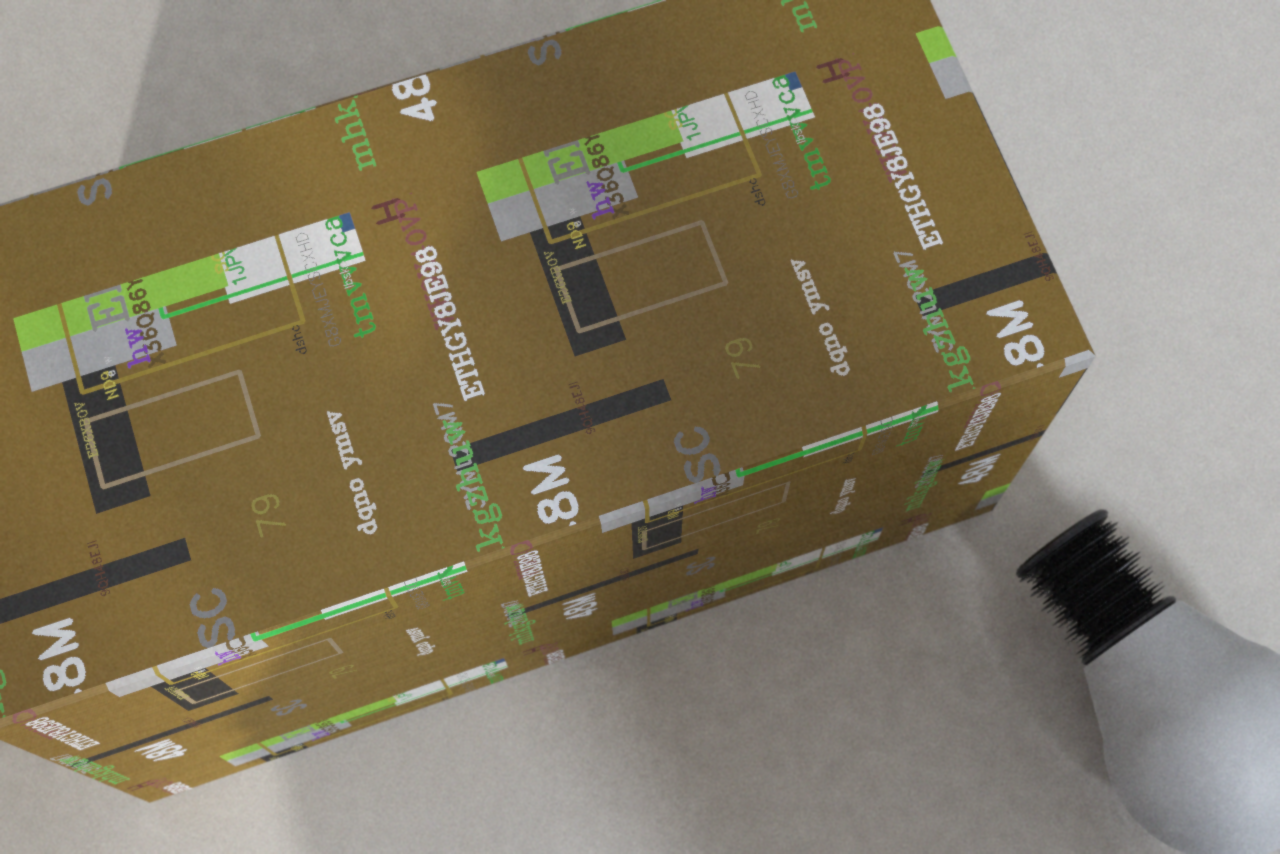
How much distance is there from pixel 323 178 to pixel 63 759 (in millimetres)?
80

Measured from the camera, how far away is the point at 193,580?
0.660 ft

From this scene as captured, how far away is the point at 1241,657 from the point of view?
0.240 meters

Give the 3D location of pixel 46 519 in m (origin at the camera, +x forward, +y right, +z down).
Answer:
(0.204, -0.069, 0.011)

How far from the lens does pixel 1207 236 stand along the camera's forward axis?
0.290 m

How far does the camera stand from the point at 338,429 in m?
0.207

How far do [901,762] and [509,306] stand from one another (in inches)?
3.92

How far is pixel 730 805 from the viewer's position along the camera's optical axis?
26.1cm

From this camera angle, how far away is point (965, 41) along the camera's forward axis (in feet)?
0.992

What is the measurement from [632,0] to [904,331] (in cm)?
11.9

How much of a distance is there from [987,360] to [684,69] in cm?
5.4

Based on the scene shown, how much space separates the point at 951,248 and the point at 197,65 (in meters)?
0.151

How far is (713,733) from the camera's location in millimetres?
265

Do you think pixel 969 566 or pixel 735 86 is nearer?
pixel 735 86

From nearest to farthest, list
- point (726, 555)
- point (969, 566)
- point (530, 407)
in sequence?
point (530, 407)
point (726, 555)
point (969, 566)

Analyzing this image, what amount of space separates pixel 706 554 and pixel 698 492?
1.25 inches

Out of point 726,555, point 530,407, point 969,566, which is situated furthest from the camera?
point 969,566

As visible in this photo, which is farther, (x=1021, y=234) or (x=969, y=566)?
(x=969, y=566)

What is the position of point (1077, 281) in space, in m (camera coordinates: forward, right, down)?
(0.288, 0.072, -0.024)

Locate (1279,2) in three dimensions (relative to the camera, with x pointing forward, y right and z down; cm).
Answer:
(30.4, 11.2, -7.4)

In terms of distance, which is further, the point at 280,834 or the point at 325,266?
the point at 280,834

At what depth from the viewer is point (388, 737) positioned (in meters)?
0.265

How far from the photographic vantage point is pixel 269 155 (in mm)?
219
